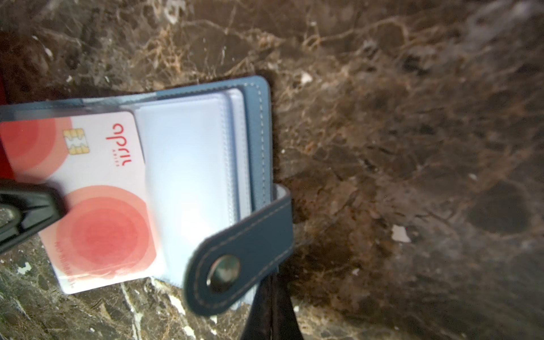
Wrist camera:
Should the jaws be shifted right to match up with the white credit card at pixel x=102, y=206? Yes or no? no
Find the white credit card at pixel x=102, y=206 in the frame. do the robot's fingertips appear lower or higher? lower
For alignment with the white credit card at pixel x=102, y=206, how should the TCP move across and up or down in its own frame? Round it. left: 9 cm, up: 3 cm
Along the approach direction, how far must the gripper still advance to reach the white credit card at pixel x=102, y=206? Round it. 2 cm
